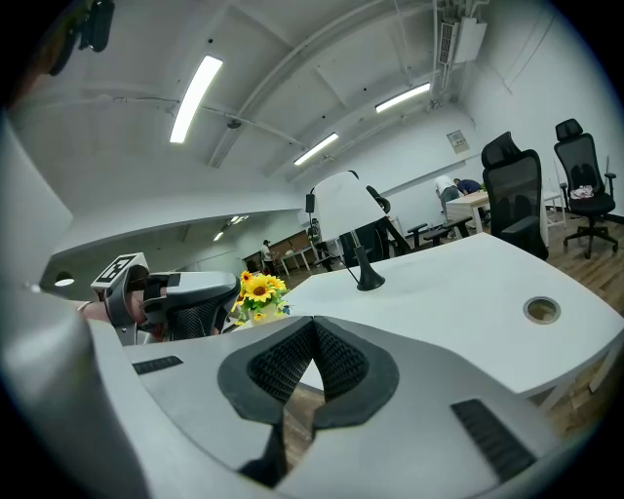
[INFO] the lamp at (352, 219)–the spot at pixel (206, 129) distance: 10.8 feet
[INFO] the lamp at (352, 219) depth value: 1.3 feet
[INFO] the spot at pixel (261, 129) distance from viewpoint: 8.4 feet
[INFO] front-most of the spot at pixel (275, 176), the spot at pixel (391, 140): the spot at pixel (391, 140)
